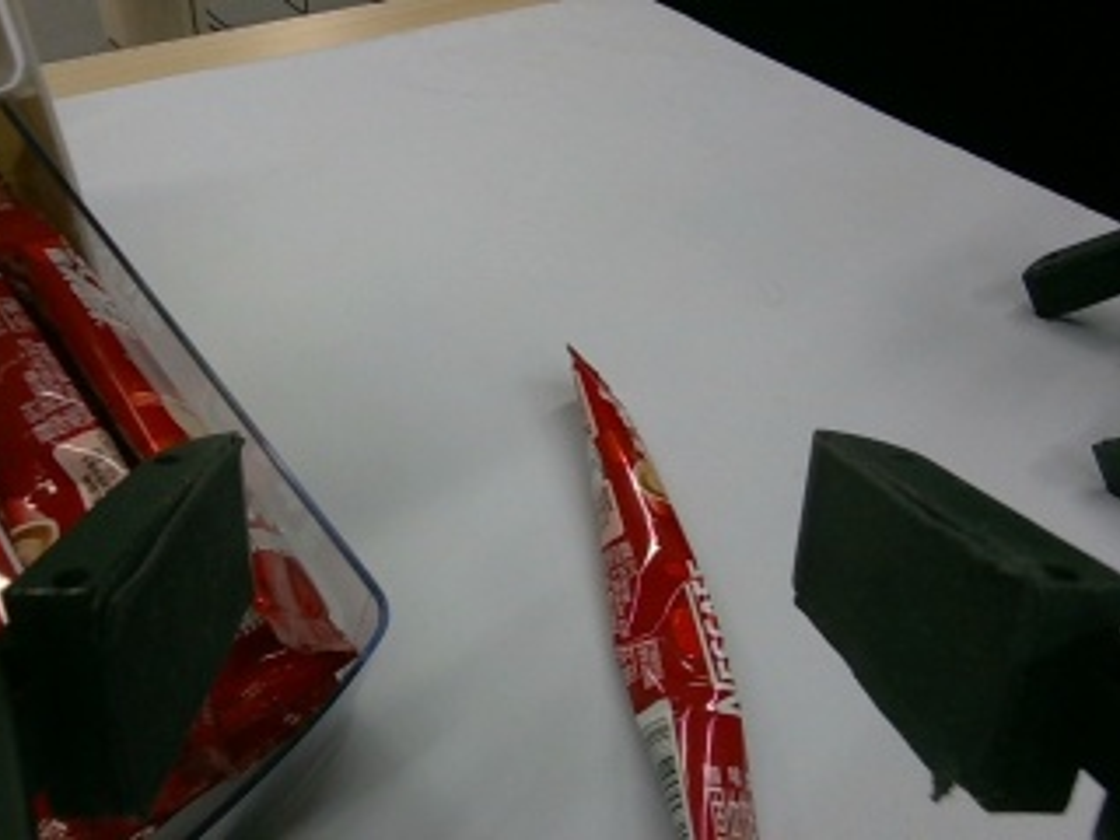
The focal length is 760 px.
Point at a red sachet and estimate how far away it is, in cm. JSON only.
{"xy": [670, 635], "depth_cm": 17.3}
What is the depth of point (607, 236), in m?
0.304
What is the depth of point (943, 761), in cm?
7.2
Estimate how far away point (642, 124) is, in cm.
37.2
